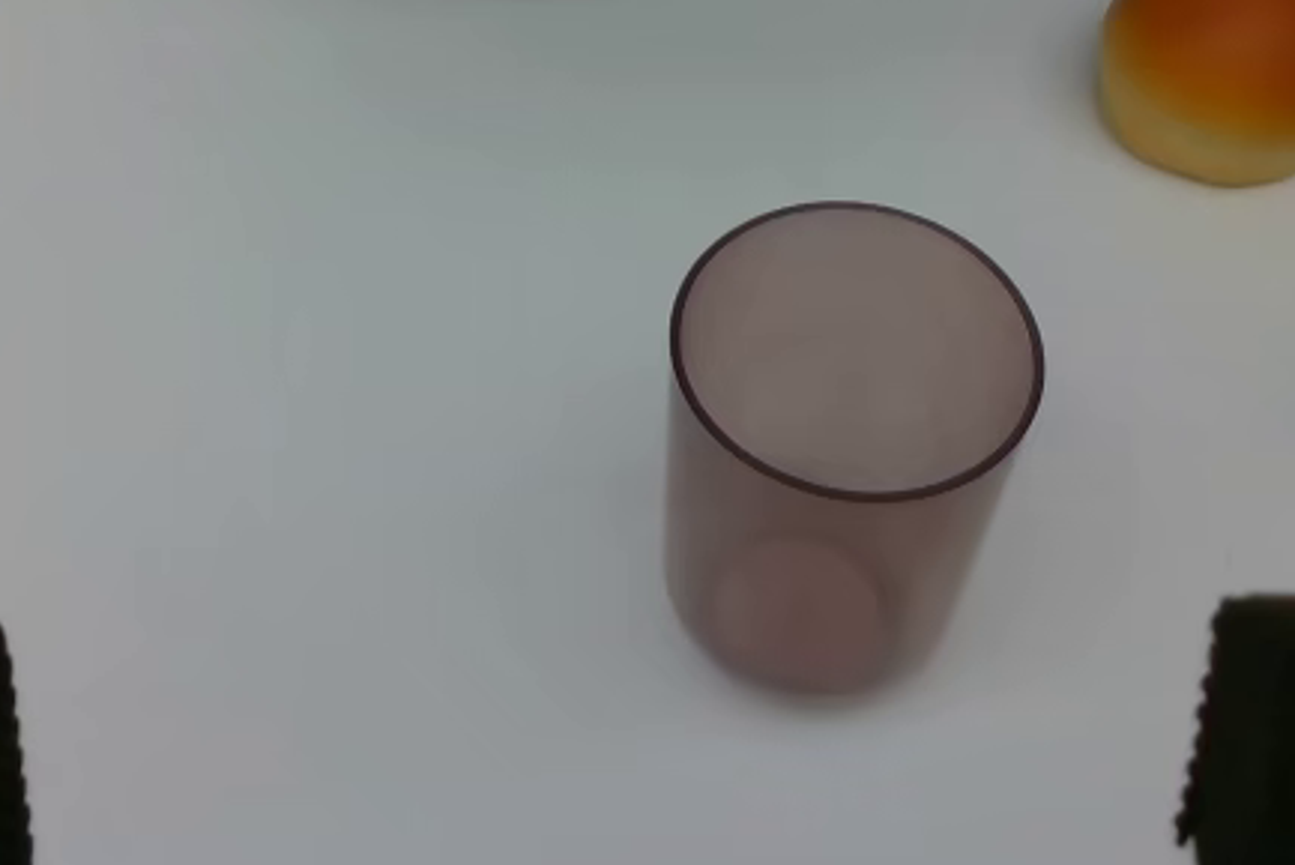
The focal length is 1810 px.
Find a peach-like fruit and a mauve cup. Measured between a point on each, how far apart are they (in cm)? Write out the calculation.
Peach-like fruit: at (1227, 55), depth: about 45.8 cm
Mauve cup: at (847, 447), depth: about 39.7 cm
Gap in the image plane: about 13.8 cm
Depth gap = 45.8 - 39.7 = 6.1 cm
Distance = sqrt(gap in the image plane^2 + depth gap^2) = sqrt(13.8^2 + 6.1^2) = 15.1 cm
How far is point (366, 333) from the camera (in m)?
0.454
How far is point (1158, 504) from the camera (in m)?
0.423
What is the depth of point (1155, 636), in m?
0.401
